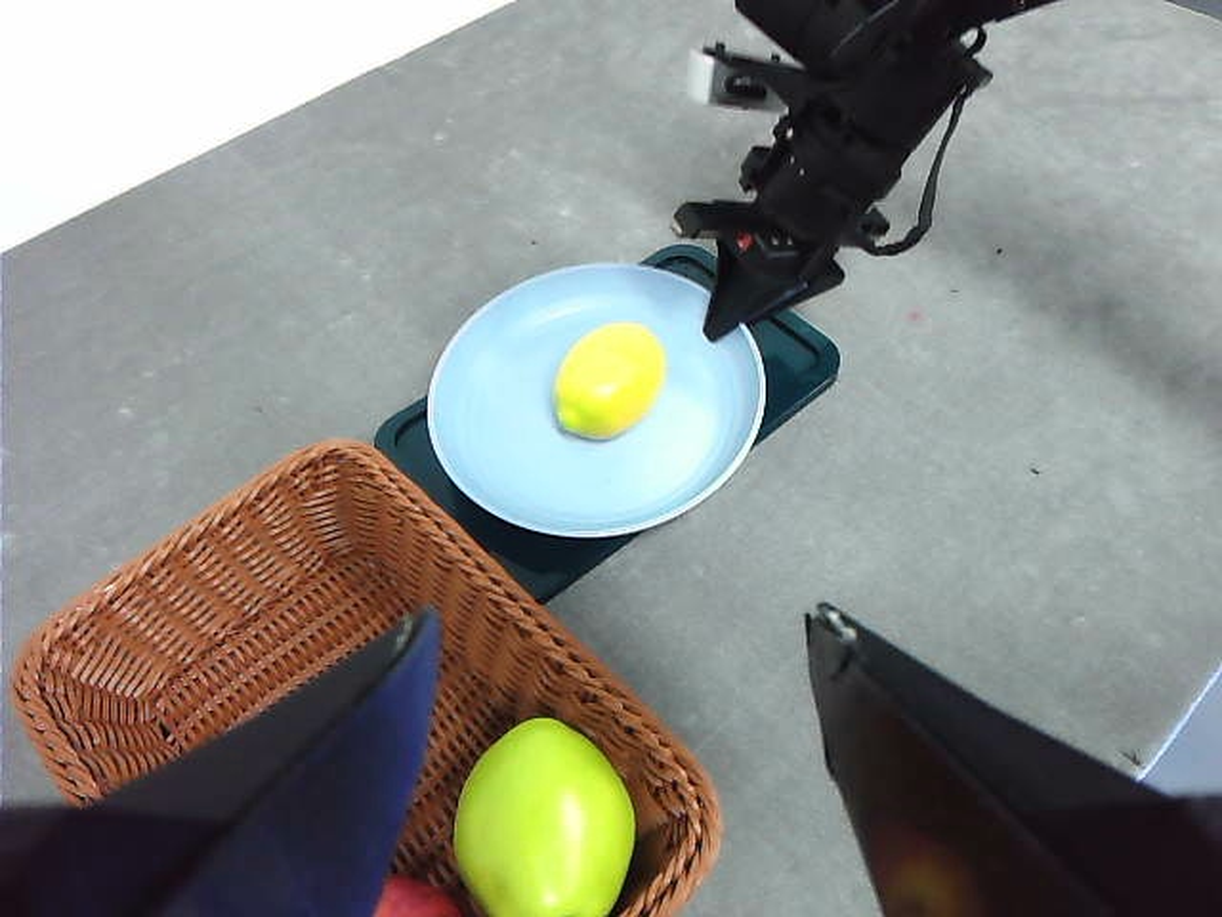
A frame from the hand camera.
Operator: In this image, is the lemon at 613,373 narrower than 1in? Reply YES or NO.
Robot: NO.
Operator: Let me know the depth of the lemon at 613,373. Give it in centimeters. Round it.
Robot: 49cm.
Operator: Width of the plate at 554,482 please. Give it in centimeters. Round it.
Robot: 20cm.
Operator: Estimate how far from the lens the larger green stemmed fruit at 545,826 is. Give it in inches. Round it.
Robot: 13in.
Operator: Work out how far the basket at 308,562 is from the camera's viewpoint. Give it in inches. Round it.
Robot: 19in.
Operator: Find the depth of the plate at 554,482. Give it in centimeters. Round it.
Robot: 51cm.
